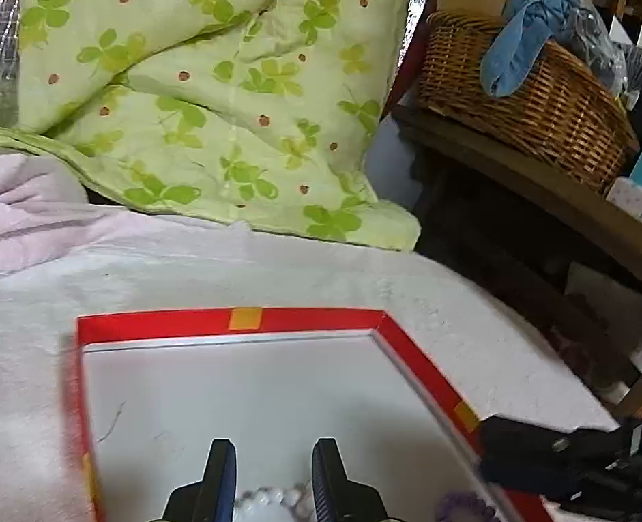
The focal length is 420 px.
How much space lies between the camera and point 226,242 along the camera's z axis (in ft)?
1.603

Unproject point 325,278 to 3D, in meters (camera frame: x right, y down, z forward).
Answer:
(0.005, 0.020, 0.492)

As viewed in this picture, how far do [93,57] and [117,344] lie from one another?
561 millimetres

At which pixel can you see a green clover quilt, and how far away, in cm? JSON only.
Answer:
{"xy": [202, 47], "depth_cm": 68.7}

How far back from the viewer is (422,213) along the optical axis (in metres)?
1.143

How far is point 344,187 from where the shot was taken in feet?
2.651

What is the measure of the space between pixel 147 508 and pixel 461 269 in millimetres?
1098

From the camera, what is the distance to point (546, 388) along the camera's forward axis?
1.502 ft

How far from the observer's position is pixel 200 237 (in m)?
0.483

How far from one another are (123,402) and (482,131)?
706mm

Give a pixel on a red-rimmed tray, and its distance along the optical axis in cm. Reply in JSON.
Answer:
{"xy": [162, 330], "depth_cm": 27.5}

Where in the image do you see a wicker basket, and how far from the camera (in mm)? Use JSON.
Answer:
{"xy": [523, 95], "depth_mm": 624}

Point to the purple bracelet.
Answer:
(469, 521)

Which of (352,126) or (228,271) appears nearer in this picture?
(228,271)

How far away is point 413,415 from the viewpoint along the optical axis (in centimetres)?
30.2

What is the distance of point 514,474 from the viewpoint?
18.5 centimetres

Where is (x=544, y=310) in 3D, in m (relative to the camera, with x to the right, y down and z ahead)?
(0.503, 0.087, 0.840)

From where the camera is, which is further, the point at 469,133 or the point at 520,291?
the point at 520,291

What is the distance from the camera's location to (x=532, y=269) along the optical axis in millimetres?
934

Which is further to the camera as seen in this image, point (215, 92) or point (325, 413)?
point (215, 92)

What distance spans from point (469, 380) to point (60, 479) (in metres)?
0.374
